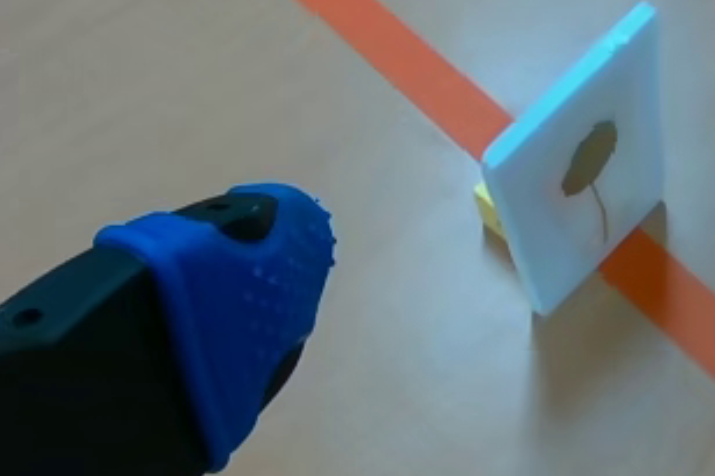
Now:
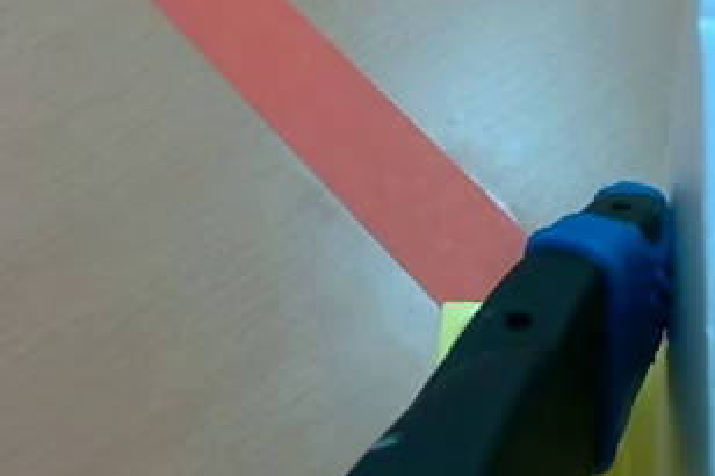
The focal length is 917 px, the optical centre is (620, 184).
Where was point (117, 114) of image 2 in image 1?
[329, 98]
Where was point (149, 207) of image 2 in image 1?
[351, 145]
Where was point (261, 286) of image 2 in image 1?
[413, 181]
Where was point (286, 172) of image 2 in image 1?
[421, 124]
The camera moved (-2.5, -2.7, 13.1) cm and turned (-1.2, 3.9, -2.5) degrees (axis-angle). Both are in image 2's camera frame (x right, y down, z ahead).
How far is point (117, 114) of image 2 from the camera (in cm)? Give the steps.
Same point in image 1: (329, 98)
Lens distortion: small
Without the rotation = (329, 98) rotated by (1.2, -3.9, 2.5) degrees = (263, 62)
Shift in x = 263 - 117 = 146 px
Pixels from centre = 263 - 620 = -357 px
Depth = (focal length * move right - pixels from centre * move ahead) / shift = (917 * (-2.5) - (-357) * 13.1) / 146 = (-2292.5 - (-4676.7)) / 146 = 2384.2 / 146 = 16.3 cm
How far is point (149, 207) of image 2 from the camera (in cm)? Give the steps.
Same point in image 1: (351, 145)
Lens distortion: small
Without the rotation = (351, 145) rotated by (1.2, -3.9, 2.5) degrees = (284, 111)
Shift in x = 284 - 149 = 135 px
Pixels from centre = 284 - 620 = -336 px
Depth = (focal length * move right - pixels from centre * move ahead) / shift = (917 * (-2.5) - (-336) * 13.1) / 135 = (-2292.5 - (-4401.6)) / 135 = 2109.1 / 135 = 15.6 cm
